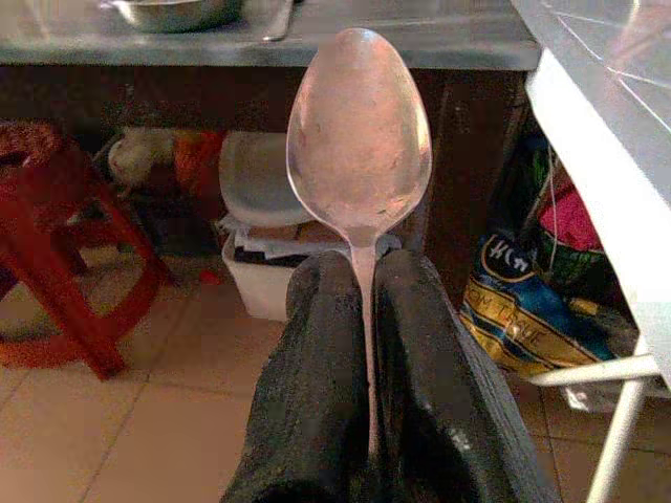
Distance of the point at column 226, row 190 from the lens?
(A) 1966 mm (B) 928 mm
(B)

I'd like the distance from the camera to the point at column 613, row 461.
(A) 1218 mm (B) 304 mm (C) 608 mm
(C)

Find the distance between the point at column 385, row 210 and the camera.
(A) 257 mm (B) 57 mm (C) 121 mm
(C)

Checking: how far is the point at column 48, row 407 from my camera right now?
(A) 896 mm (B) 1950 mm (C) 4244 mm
(A)

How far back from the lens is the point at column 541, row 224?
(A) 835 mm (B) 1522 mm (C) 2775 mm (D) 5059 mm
(A)

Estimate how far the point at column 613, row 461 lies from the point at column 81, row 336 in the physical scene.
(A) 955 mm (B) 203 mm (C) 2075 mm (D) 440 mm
(A)

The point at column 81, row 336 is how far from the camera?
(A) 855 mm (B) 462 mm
(A)

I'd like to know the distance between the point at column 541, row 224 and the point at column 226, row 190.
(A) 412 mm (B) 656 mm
(B)

